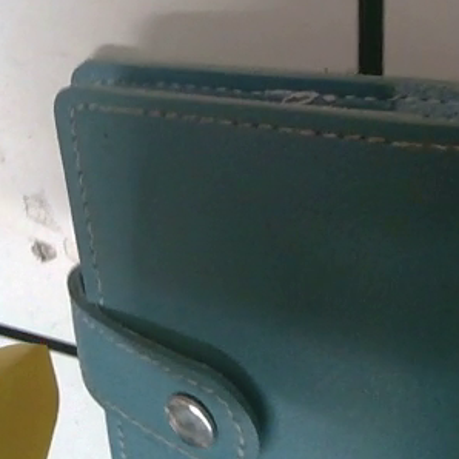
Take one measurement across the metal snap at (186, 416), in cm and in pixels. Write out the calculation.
Actual size ≈ 1.0 cm
Opposite edges: (169, 399), (212, 442)
Size in pixels = √((212 − 169)² + (442 − 399)²) = 61 px
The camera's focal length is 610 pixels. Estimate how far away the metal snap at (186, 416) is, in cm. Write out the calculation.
Distance = focal length × actual size / size in pixels = 610 × 1.0 / 61 = 10.0 cm
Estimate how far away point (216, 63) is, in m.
0.10
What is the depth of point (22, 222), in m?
0.14
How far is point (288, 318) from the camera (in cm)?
8.9
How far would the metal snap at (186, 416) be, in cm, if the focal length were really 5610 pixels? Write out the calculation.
Distance = focal length × actual size / size in pixels = 5610 × 1.0 / 61 = 92.0 cm
